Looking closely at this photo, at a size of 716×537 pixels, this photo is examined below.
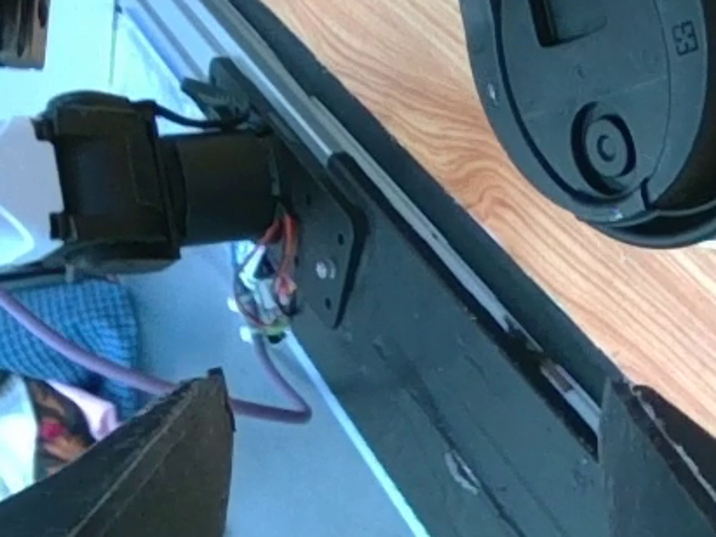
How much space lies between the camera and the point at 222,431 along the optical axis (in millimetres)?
137

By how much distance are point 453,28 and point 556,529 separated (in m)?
0.21

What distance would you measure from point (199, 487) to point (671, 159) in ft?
0.38

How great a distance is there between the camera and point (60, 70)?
906 mm

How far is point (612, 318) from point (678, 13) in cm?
23.3

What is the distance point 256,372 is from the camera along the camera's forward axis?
715mm

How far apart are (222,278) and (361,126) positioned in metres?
0.22

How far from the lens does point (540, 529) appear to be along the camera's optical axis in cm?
46.3

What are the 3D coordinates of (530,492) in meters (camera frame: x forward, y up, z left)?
(0.467, -0.093, -0.073)

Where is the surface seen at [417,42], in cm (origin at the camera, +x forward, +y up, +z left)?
(50.8, 10.2, -2.7)

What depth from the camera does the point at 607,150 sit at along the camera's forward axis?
8.48 inches

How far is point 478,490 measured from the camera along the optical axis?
496mm

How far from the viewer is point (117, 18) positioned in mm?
892

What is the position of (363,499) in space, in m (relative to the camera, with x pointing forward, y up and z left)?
(0.601, -0.123, -0.004)

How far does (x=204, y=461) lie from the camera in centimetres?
12.8

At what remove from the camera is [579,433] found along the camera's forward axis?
17.34 inches
